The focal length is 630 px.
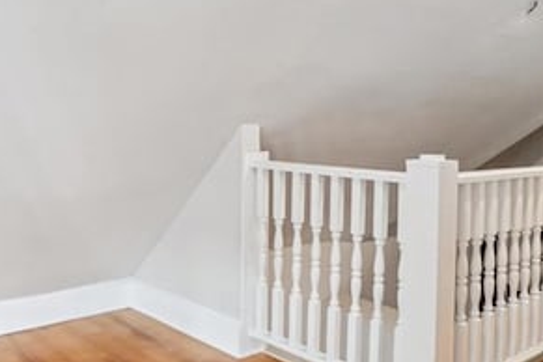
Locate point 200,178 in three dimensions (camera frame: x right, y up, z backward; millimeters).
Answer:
(-382, 18, -3351)

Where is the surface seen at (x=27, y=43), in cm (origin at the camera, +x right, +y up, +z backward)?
(-86, 48, -210)

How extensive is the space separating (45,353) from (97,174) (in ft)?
3.08

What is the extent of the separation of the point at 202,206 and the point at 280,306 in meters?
0.67

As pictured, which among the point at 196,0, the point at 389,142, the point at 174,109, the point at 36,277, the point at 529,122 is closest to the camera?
the point at 196,0

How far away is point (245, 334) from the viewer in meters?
3.21

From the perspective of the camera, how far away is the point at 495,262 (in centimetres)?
320

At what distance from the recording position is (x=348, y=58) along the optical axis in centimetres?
325

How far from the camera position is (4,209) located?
2806 mm

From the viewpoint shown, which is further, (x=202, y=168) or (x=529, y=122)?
(x=529, y=122)

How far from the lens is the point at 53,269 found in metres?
3.36

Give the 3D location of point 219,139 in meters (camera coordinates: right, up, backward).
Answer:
(-0.27, 0.21, -3.16)

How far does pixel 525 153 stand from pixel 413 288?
177 inches

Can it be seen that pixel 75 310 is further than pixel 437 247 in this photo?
Yes

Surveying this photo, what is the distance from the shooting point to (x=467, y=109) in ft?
15.1

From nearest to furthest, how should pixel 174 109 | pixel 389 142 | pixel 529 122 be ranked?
1. pixel 174 109
2. pixel 389 142
3. pixel 529 122

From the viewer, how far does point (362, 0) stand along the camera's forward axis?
2.91 m

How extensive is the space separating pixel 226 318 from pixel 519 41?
2484mm

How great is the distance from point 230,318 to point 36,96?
154 centimetres

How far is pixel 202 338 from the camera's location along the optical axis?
3.39 m

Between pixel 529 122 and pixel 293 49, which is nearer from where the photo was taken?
pixel 293 49

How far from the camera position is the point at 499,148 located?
5617 mm

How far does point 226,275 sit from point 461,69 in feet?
6.39
